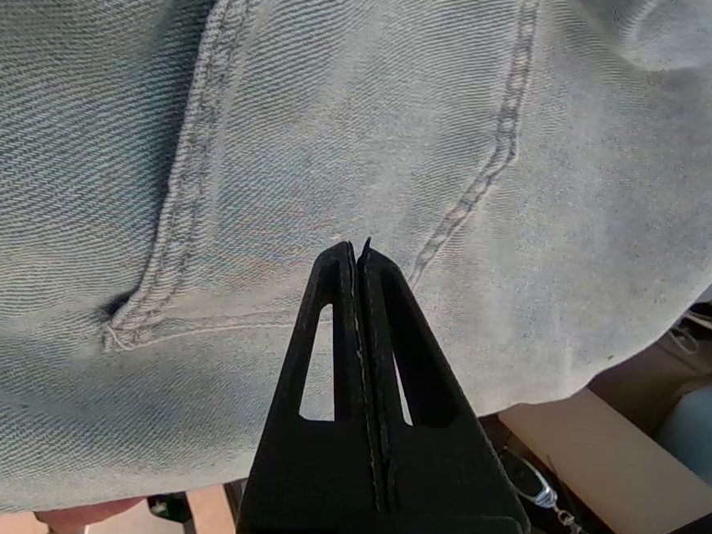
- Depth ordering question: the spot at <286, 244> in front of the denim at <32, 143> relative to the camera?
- No
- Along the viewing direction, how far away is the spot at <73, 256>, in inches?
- Approx. 4.4 in
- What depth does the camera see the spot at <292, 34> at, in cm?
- Approx. 12.8 cm
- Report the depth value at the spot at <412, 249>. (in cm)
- Approx. 19.4 cm
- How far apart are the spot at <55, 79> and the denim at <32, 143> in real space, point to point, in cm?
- Approx. 1.3 cm
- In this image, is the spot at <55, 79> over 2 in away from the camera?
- Yes
